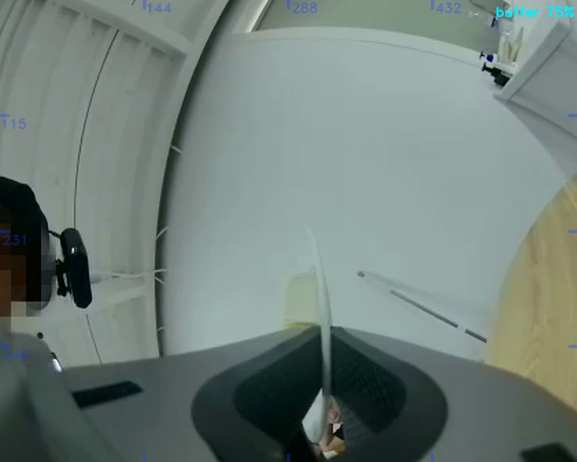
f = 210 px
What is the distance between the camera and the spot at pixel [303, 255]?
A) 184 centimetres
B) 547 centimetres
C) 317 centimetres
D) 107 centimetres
D
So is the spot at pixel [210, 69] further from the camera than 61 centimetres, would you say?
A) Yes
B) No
A
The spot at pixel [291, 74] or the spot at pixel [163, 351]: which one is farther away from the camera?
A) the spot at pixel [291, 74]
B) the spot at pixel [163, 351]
B
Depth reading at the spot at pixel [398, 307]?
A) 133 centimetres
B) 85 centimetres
B
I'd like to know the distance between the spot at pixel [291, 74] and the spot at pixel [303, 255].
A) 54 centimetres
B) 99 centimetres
B
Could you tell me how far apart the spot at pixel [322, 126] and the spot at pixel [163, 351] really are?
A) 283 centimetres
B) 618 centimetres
A
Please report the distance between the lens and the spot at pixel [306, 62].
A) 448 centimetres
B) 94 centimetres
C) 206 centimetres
B
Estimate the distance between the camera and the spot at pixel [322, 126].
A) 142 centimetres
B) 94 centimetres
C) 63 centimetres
B
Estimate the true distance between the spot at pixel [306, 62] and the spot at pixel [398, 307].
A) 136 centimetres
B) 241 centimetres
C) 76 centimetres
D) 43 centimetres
A
